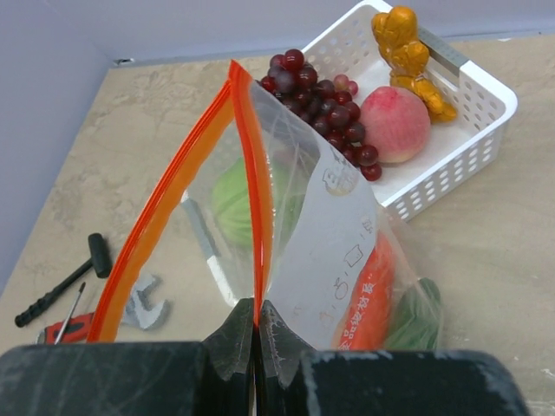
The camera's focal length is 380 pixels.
Between the point at <459, 33> and the point at <18, 185>, what's the distance in m? Roughly is fine. About 0.74 meters, straight-line.
What's the distance to the point at <459, 33> from the camera position in m? Roughly is fine. Roughly 0.44 meters from the viewpoint.
What's the distance to the point at <496, 129> from the camera position in m? Roughly is fine. 0.30 meters, roughly.
closer to camera: the point at <96, 239> or the point at <490, 145>? the point at <490, 145>
Give the depth of the point at <18, 185> relative to the camera. Give it in m. Roughly is fine. Approximately 0.67 meters.
what depth is the point at <79, 209> at
Give it in m. Roughly is fine. 0.63 meters from the camera.
How far away does the point at <105, 151> sit from the point where this was shot in m? Roughly is fine. Depth: 0.66 meters.
Judging from the image, how far is the point at <79, 209> from the point at <490, 145> in m? Roughly is fine. My estimate is 0.61 meters.
